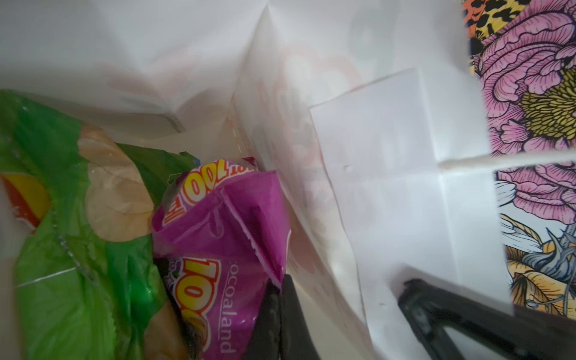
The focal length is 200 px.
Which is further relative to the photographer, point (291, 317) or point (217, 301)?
point (217, 301)

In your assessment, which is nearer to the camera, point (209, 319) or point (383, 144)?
point (383, 144)

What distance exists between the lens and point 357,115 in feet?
0.234

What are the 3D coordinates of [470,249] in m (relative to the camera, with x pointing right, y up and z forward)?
(0.066, -0.025, 0.070)

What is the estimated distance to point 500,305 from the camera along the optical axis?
0.230 ft

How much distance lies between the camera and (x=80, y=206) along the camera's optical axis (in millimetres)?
95

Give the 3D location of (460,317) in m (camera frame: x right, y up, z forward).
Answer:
(0.065, -0.049, 0.073)

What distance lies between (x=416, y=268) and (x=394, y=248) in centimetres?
1.1

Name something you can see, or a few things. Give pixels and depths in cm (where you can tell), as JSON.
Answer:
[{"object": "purple packet", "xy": [224, 237]}, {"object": "green chips bag", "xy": [78, 249], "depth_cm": 9.2}]

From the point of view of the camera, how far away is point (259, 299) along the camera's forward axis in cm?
9.1

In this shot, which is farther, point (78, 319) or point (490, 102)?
point (490, 102)

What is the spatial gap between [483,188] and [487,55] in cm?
43.9

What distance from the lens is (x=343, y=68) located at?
6.7cm

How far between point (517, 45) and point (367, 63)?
1.465 feet

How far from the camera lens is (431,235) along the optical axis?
74 millimetres

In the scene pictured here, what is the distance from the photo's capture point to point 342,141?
7.7 centimetres

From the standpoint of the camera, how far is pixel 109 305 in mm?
93

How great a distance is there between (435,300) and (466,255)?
2.0 centimetres
